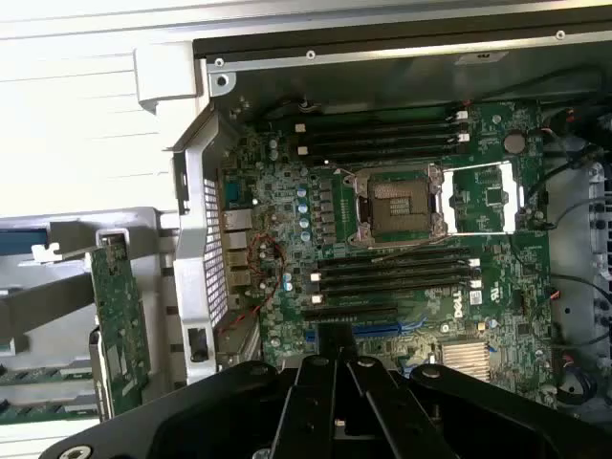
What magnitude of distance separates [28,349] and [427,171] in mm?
432

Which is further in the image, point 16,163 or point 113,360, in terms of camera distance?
point 16,163

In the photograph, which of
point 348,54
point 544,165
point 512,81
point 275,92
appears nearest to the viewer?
point 348,54

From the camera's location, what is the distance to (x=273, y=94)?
0.273 meters

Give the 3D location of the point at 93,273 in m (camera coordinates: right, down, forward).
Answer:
(-0.165, 0.031, 0.290)

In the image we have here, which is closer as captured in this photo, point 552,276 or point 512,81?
point 512,81

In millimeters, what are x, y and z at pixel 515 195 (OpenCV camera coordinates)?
(171, -31, 304)

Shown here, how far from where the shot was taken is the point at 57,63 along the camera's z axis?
14.56 inches

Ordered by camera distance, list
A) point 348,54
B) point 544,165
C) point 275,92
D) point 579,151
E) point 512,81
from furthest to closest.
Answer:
1. point 544,165
2. point 579,151
3. point 512,81
4. point 275,92
5. point 348,54

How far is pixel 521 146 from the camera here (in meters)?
0.350

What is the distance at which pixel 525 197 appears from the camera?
0.353 metres

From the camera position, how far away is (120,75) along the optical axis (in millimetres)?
371

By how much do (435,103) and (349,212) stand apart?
5.01 inches

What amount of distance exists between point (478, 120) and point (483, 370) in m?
0.239

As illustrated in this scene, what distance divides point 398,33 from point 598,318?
0.357 metres

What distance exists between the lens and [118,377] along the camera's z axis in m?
0.313

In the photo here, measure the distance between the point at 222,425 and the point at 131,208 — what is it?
0.327 metres

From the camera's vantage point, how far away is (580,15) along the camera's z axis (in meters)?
0.210

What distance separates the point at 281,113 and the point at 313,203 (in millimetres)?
86

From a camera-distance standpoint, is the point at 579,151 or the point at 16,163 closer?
the point at 579,151

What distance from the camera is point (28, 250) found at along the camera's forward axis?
31.4cm

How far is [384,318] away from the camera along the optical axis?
36.0 cm

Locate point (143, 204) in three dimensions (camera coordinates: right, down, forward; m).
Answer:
(-0.162, -0.030, 0.377)
